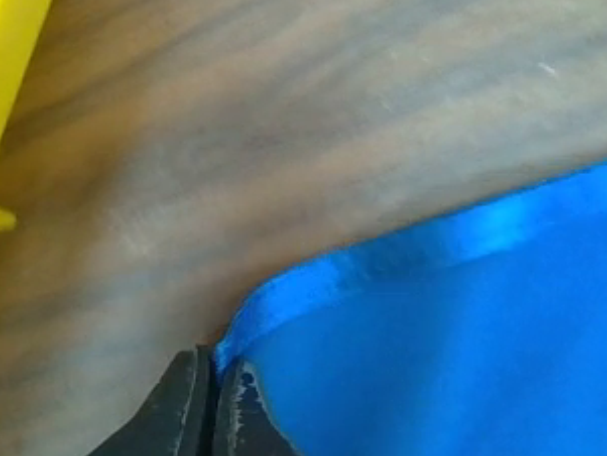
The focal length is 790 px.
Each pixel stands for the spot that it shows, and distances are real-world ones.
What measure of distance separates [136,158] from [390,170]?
1.96 inches

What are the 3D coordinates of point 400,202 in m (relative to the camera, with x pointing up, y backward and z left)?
(0.005, -0.155, -0.019)

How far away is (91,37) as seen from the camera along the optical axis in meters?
0.152

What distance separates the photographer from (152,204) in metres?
0.154

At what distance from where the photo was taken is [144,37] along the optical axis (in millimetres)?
152

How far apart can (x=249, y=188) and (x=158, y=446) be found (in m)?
0.069

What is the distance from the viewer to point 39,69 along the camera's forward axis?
15.2cm

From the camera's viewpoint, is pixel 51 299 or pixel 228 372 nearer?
pixel 228 372

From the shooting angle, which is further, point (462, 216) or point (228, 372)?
point (462, 216)

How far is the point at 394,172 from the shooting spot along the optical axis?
15.5cm

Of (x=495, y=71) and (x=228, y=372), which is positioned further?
(x=495, y=71)

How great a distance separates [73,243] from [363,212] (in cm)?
5.8

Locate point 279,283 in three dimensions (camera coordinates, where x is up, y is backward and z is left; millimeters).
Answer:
(-11, -155, 5)

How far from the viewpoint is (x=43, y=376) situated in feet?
0.514

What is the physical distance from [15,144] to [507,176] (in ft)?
0.317

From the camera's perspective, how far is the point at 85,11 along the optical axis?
151mm

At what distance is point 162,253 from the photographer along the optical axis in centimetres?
15.5

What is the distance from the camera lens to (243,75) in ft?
0.501

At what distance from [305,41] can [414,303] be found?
0.055 m

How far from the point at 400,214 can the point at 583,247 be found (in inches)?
1.40

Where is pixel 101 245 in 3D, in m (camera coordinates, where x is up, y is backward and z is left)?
(-0.003, -0.155, 0.040)
